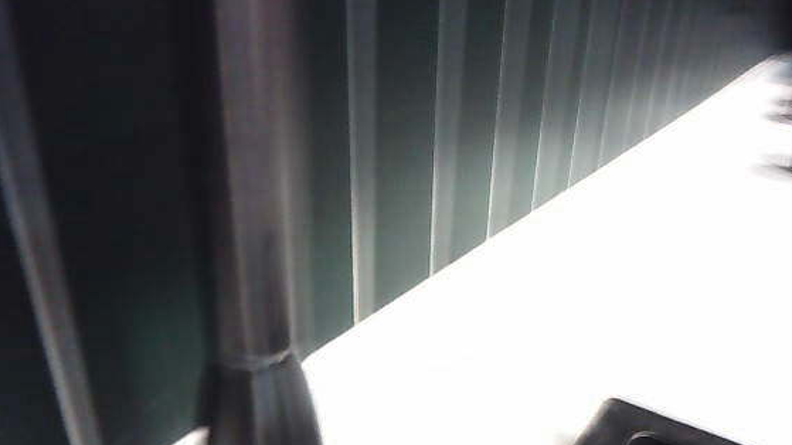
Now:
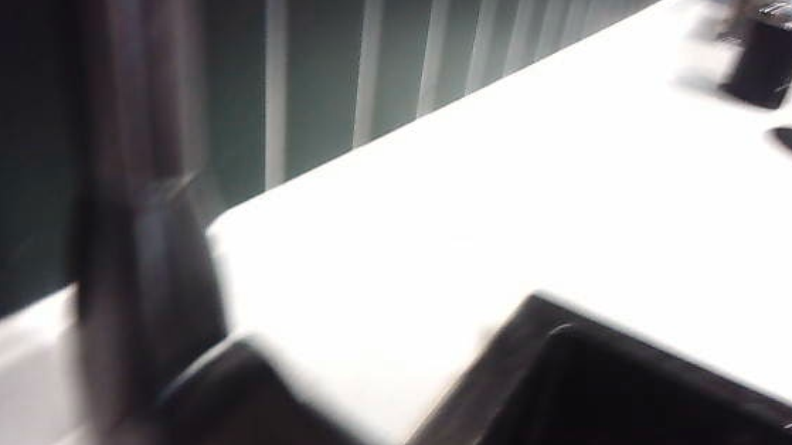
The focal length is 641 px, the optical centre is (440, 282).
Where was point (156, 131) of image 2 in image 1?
[268, 319]
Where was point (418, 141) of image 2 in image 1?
[490, 259]
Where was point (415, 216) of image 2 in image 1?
[492, 328]
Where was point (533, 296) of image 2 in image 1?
[609, 404]
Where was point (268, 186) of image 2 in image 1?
[357, 320]
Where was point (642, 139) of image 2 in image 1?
[715, 230]
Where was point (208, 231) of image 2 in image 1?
[309, 388]
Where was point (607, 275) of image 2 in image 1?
[687, 376]
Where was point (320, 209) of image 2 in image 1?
[403, 333]
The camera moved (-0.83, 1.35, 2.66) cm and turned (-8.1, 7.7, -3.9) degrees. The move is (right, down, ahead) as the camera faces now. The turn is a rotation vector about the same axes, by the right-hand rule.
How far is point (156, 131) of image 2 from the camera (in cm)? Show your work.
In image 1: (268, 319)
Lens distortion: small
Corrected for the turn = (268, 319) rotated by (8.1, -7.7, 3.9) degrees = (172, 212)
Shift in y = 212 - 131 = 81 px
Pixels from centre = 212 - 282 = -70 px
Depth = (focal length * move down - pixels from centre * move ahead) / shift = (641 * 1.35 - (-70) * 2.66) / 81 = (865.35 - (-186.2)) / 81 = 1051.55 / 81 = 13.0 cm
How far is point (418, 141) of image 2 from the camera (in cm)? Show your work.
In image 1: (490, 259)
Lens distortion: small
Corrected for the turn = (490, 259) rotated by (8.1, -7.7, 3.9) degrees = (408, 168)
Shift in y = 168 - 141 = 27 px
Pixels from centre = 168 - 282 = -114 px
Depth = (focal length * move down - pixels from centre * move ahead) / shift = (641 * 1.35 - (-114) * 2.66) / 27 = (865.35 - (-303.24)) / 27 = 1168.59 / 27 = 43.3 cm
